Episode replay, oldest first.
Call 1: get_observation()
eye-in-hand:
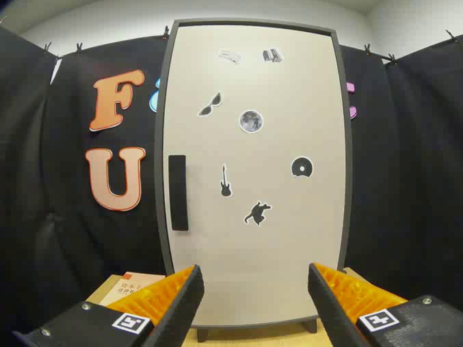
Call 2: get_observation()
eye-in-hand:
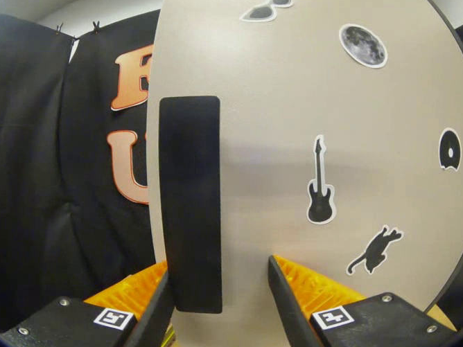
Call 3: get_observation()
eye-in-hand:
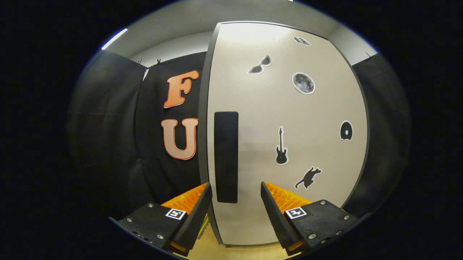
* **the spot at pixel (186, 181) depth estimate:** 737 millimeters
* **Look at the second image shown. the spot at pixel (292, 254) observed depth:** 145 millimeters
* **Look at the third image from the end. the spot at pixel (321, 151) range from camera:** 380 millimeters
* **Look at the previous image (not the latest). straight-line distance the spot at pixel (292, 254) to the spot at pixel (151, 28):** 1001 millimeters
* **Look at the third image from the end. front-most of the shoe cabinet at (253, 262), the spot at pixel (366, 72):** the shoe cabinet at (253, 262)
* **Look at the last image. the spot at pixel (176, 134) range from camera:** 723 millimeters
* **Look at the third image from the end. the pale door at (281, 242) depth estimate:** 386 millimeters
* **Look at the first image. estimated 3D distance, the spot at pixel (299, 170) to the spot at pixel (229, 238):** 186 millimeters
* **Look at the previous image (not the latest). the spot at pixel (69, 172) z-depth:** 758 millimeters
